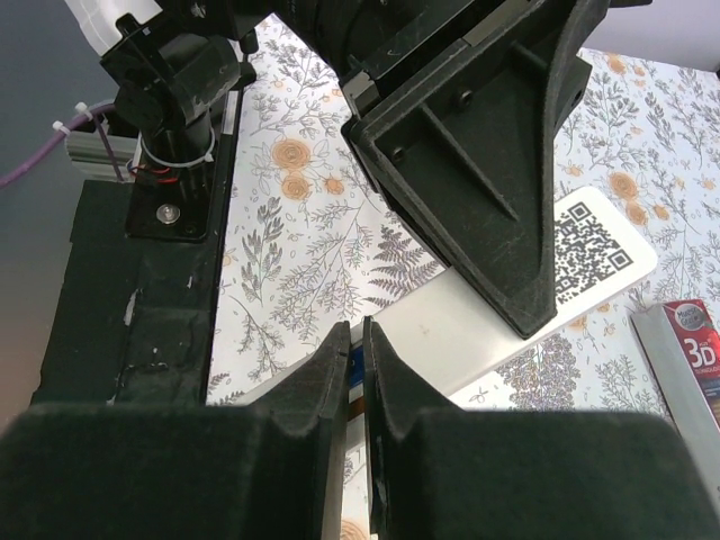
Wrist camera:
Measured in 3D, the distance from the spot at pixel (140, 87) to the remote control located at (585, 253) is 0.31m.
The vector from the spot at pixel (326, 206) to the spot at pixel (533, 61) has a length of 0.31m.
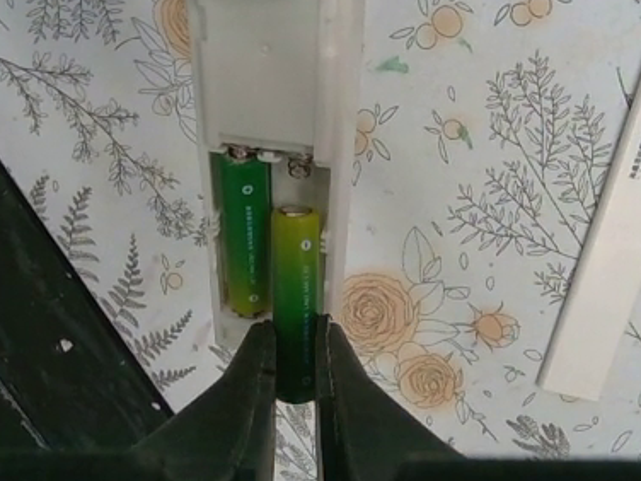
Measured in 3D, the distance from the thin white cover strip located at (626, 244) to the remote located at (263, 57) is 0.22m.
The vector from the spot at pixel (478, 9) to the spot at pixel (374, 446) has a length of 0.23m.
